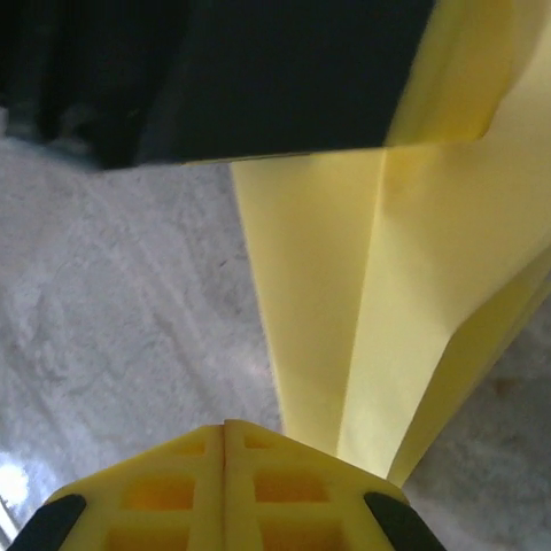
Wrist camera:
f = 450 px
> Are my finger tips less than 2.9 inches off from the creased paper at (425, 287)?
Yep
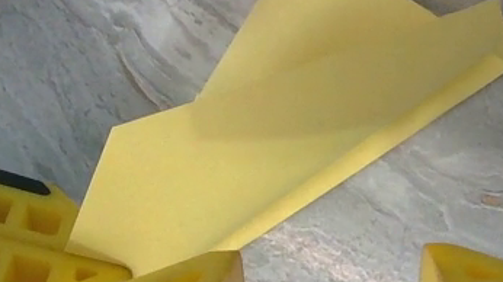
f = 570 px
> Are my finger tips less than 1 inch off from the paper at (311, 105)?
Nope
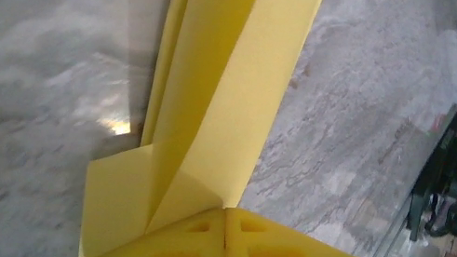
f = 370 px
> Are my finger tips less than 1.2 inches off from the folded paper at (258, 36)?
Nope
